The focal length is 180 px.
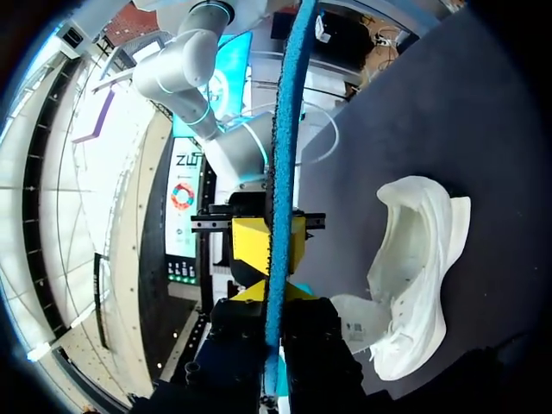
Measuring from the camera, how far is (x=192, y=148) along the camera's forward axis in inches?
239.18

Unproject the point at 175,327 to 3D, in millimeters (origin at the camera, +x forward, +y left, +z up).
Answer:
(5562, 4064, -4768)

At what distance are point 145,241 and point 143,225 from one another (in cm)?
53.6

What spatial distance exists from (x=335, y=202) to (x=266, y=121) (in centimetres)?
32.8

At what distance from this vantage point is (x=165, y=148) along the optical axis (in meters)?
5.38

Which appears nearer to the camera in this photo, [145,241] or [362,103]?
[362,103]

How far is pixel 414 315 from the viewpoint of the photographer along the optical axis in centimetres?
11.7

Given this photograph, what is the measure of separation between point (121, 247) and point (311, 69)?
258.45 inches

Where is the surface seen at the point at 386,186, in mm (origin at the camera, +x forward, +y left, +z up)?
(160, -114, 25)

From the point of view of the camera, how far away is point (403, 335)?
0.400ft

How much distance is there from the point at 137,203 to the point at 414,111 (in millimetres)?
6240

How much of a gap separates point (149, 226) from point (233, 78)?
5.71 meters

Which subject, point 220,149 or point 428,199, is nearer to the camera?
point 428,199

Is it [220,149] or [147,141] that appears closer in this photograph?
[220,149]

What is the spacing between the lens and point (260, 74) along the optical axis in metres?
2.40

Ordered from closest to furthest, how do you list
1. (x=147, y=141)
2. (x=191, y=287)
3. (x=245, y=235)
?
(x=245, y=235) → (x=147, y=141) → (x=191, y=287)

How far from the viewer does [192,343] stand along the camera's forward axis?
5.21m

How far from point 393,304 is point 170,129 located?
23.621 ft

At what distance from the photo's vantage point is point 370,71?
1.23 m

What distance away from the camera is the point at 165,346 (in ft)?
15.61

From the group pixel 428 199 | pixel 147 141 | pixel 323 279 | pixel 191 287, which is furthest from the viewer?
pixel 191 287

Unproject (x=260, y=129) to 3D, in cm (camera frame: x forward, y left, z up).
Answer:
(30.6, 2.5, 14.7)

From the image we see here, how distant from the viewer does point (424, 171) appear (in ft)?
0.67
